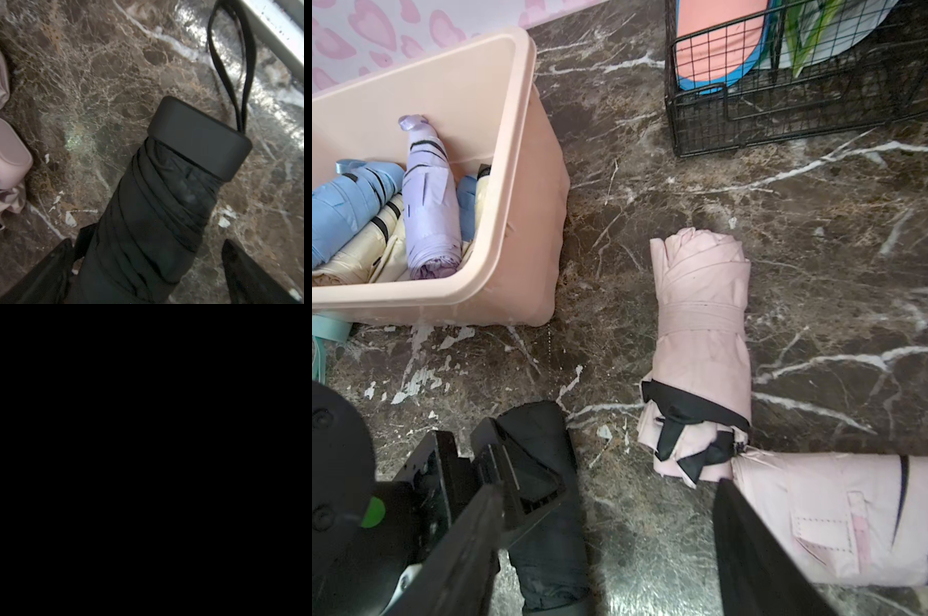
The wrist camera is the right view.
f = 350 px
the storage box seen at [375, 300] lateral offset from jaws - left: 15 centimeters
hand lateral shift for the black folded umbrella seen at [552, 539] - left: 3 centimeters
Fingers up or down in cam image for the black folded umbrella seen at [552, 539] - down
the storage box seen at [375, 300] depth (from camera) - 23 centimeters
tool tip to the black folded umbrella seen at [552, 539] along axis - 9 centimeters
